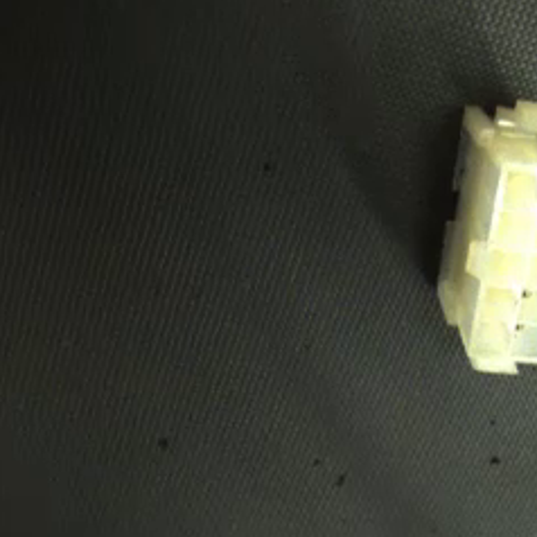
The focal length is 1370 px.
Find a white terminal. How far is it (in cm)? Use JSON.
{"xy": [515, 235], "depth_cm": 16.3}
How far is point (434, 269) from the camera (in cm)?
18.2
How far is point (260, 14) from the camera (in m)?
0.163
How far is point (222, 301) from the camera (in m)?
0.182
